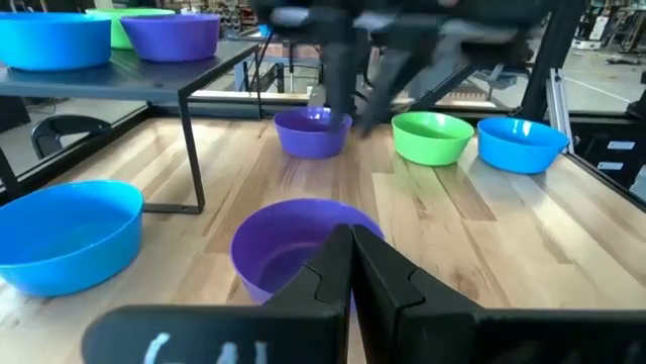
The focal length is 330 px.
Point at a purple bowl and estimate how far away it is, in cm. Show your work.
Location: (172, 38)
Opposite edges: (130, 40), (217, 36)
Size in pixels = √((217 − 130)² + (40 − 36)²) = 87 px
Actual size ≈ 10.0 cm
Distance = focal length × actual size / size in pixels = 330 × 10.0 / 87 = 37.9 cm
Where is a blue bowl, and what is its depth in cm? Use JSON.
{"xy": [71, 241], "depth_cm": 30.5}
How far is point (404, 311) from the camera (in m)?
0.058
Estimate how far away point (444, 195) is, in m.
0.402
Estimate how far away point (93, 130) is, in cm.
49.3
